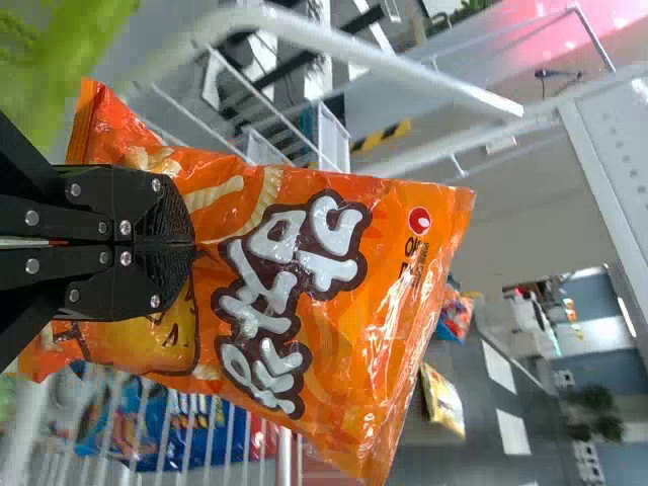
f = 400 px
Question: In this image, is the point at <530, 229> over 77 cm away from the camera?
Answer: Yes.

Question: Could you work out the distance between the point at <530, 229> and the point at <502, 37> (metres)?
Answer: 0.89 m.

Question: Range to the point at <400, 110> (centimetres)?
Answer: 207 cm.

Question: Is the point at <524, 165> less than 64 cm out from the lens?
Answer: No.

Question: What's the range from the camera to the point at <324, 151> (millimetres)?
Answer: 1836 mm.

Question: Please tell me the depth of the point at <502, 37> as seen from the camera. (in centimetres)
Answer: 179 cm.

